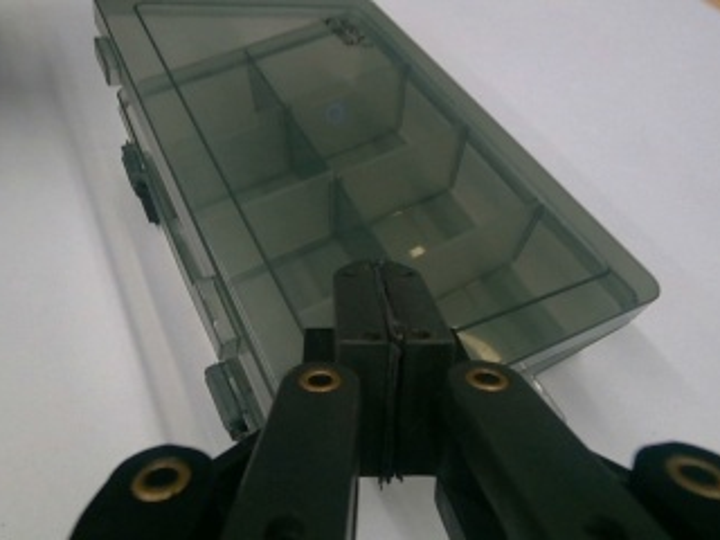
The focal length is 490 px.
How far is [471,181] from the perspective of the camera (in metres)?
0.226

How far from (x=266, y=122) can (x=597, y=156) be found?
0.170 meters

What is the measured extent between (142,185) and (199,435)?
0.109m

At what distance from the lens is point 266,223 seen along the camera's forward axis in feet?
0.649

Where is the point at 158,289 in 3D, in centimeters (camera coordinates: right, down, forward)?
(-8.9, 0.8, 21.0)

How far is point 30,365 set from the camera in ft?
0.621

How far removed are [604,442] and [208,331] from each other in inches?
6.21

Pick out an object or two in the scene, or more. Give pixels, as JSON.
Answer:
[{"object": "box", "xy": [338, 169]}]

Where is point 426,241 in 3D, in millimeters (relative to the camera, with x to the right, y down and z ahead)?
(30, -13, 227)

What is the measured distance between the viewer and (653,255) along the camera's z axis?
9.00 inches

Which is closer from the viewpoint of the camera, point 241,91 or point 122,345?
point 122,345

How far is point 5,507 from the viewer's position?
0.163 metres

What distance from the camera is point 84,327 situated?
0.199 m

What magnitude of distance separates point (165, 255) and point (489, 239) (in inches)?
5.59

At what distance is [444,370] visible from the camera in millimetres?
76

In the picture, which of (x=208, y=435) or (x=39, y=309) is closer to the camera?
(x=208, y=435)

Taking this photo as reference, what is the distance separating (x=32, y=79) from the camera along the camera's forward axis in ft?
0.925

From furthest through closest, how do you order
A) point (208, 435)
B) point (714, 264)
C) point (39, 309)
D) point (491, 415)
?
point (714, 264)
point (39, 309)
point (208, 435)
point (491, 415)
